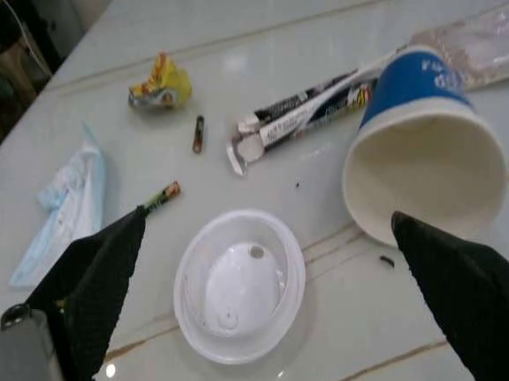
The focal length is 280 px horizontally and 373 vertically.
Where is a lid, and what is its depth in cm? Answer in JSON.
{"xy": [238, 284], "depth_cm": 21.4}
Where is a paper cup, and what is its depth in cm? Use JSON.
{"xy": [424, 161], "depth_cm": 18.7}
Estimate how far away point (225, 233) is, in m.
0.234
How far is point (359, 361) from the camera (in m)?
0.175
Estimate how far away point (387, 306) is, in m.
0.189
